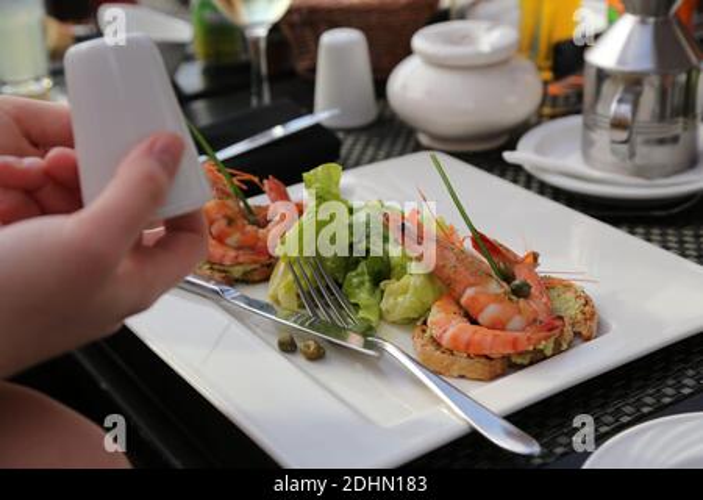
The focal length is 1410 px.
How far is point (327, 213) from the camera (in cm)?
75.2
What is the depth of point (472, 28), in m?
0.958
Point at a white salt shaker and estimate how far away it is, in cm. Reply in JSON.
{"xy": [127, 116], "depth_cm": 57.8}
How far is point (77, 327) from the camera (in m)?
0.532
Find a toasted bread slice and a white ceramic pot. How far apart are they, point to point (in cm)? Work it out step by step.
Toasted bread slice: pixel (499, 366), depth ≈ 65.5 cm
White ceramic pot: pixel (464, 85), depth ≈ 94.0 cm
Gap in the image plane ≈ 16.4 cm
Depth gap = 94.0 - 65.5 = 28.5 cm
Total distance = √(gap in the image plane² + depth gap²) = √(16.4² + 28.5²) = 32.9 cm
